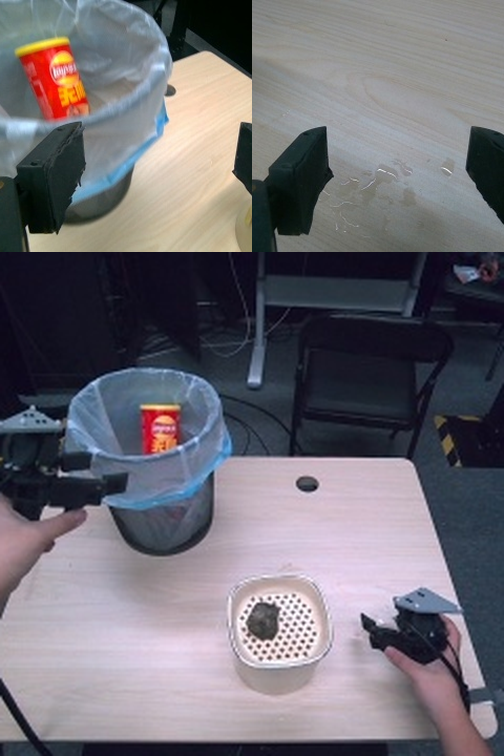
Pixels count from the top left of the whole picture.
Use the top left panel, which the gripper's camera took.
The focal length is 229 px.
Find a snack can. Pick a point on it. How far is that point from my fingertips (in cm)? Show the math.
Where the fingertips would meet: pixel (161, 141), depth ≈ 11.4 cm
Snack can: pixel (55, 79), depth ≈ 27.8 cm
Forward = object depth − fingertip depth = 27.8 − 11.4 = 16.4 cm
Right of the fingertips ≈ -11.6 cm
Down from the fingertips ≈ -6.5 cm
Total distance = √(forward² + right² + down²) = √(16.4² + (-11.6)² + (-6.5)²) = 21.1 cm
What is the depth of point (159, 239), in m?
0.363
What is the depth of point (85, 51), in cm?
32.7
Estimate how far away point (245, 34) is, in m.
1.418
